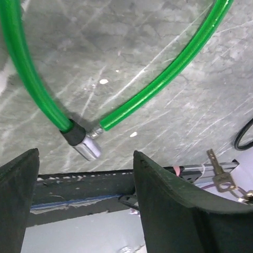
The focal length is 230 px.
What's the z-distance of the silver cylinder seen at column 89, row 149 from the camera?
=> The depth is 23.5 cm.
